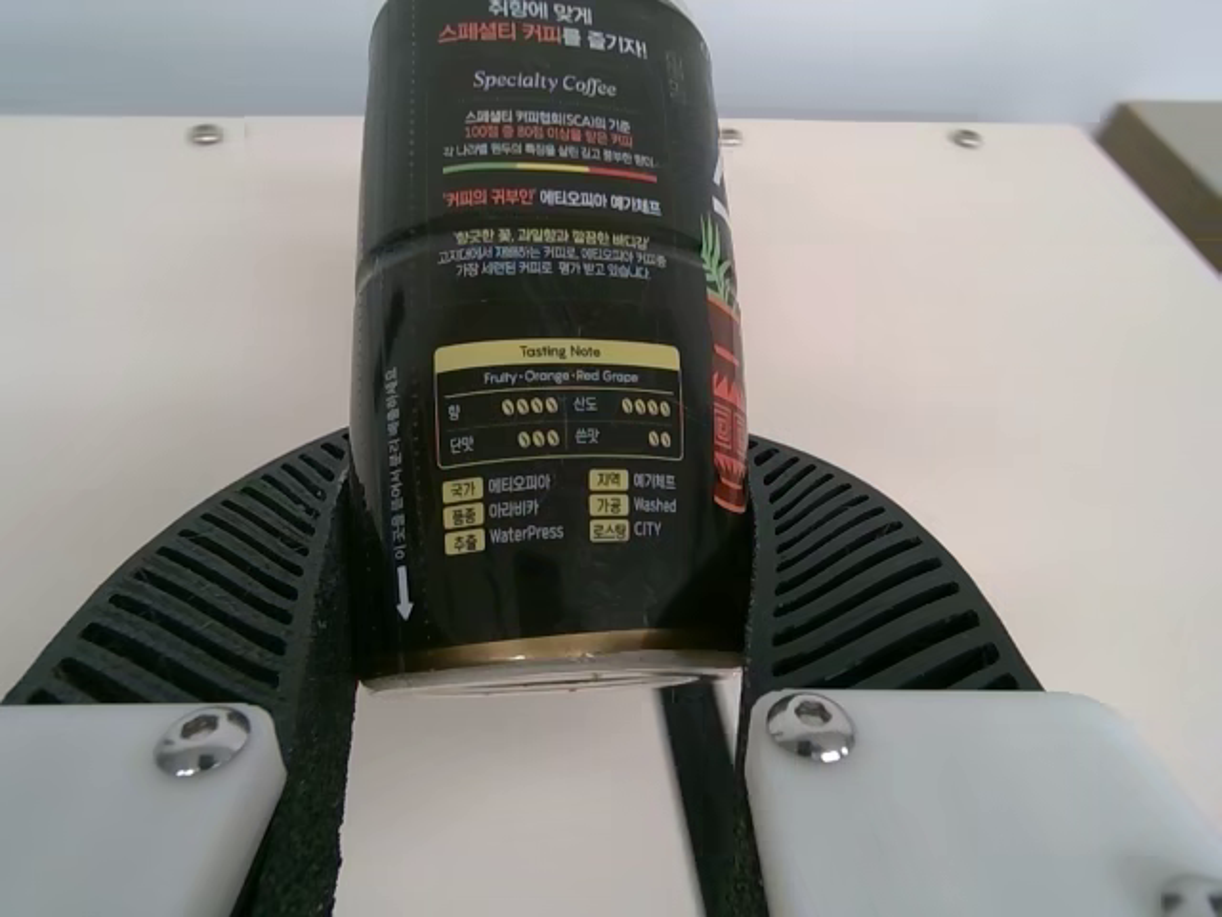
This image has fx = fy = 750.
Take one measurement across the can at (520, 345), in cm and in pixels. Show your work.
True size ≈ 5.4 cm
Opposite edges: (354, 345), (739, 345)
Apparent size = 739 - 354 = 385 px
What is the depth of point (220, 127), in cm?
35.5
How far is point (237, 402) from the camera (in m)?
0.261
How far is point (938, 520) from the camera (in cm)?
26.6
